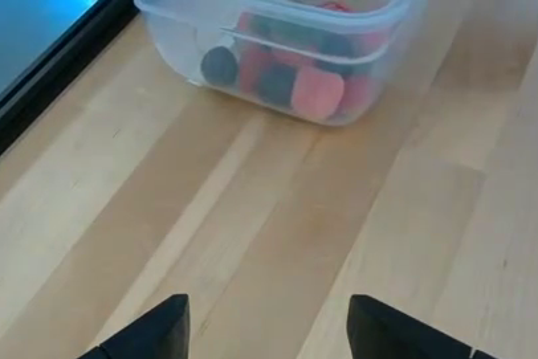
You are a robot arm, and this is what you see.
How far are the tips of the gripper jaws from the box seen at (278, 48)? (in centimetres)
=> 16.8
